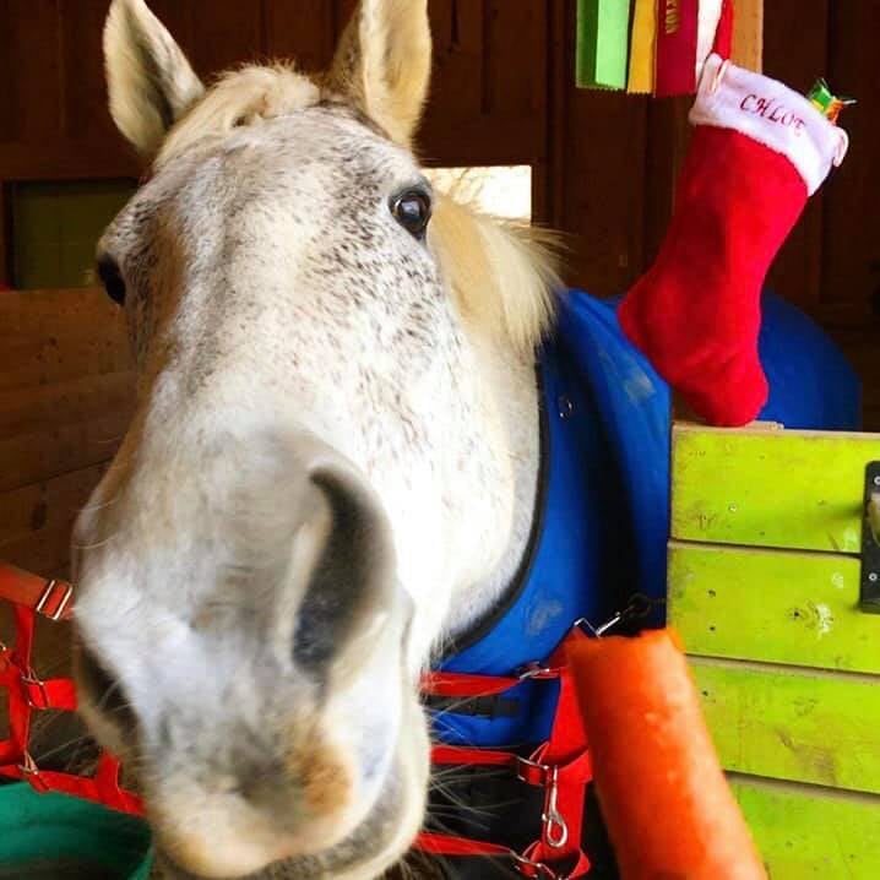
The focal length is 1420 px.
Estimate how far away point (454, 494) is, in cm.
171.5
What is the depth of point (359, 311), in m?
1.59
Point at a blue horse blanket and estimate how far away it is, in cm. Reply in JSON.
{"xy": [617, 493], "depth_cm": 202.1}
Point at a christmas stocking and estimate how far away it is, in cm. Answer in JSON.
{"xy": [727, 238], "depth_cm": 172.9}
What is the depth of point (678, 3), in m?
1.74
